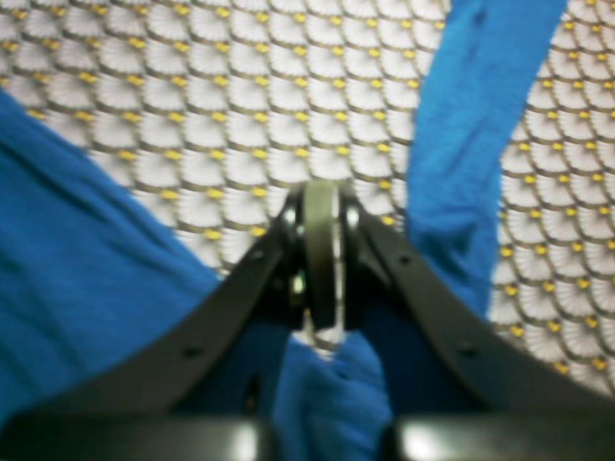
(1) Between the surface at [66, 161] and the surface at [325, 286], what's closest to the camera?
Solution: The surface at [325, 286].
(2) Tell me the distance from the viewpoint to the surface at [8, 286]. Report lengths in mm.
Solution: 201 mm.
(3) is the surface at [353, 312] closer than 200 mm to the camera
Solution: Yep.
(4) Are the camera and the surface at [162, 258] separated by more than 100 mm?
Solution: Yep.
